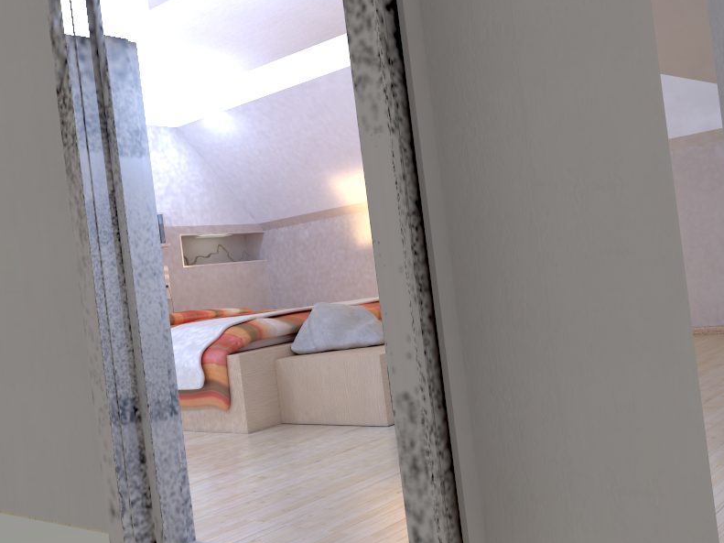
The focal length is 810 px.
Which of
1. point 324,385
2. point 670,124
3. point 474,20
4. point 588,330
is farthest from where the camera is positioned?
point 670,124

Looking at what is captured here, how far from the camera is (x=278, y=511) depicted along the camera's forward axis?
2.29m

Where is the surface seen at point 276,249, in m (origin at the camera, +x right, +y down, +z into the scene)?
(-0.83, -0.21, 7.91)

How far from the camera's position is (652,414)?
4.25ft

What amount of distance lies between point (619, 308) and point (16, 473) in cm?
216

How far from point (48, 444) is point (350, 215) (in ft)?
16.2

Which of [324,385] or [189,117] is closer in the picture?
[324,385]

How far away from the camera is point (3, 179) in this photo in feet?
8.55

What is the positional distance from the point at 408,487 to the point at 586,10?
33.5 inches

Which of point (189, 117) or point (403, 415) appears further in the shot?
point (189, 117)

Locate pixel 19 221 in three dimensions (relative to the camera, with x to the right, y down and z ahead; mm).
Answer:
(-1076, -158, 2555)

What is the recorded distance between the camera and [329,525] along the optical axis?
6.90ft

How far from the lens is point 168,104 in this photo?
7126 millimetres

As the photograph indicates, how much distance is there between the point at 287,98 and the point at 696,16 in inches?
122

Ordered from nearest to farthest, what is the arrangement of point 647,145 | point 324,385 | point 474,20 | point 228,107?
point 647,145, point 474,20, point 324,385, point 228,107

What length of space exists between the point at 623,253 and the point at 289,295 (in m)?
6.63

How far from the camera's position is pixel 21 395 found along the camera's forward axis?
2.63 metres

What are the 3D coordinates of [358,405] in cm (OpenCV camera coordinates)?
(-2, 58, 351)

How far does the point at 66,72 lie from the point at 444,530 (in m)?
1.42

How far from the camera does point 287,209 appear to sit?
24.9 feet

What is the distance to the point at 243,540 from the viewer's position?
2.06 m

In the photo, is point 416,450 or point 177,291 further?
point 177,291

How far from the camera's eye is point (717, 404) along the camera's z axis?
3.05 m
